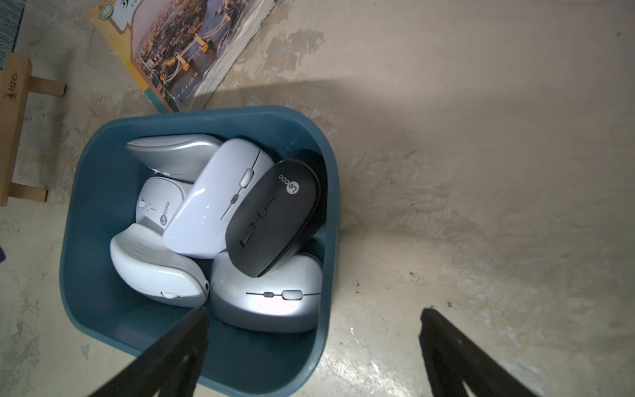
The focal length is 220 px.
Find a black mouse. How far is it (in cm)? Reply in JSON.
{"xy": [278, 217], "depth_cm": 16.0}
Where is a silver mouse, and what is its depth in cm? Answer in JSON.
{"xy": [272, 302], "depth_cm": 17.0}
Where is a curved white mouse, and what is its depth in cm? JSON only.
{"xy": [164, 192], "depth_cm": 21.5}
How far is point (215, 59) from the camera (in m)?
0.234
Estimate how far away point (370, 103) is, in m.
0.190
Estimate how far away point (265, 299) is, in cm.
17.2
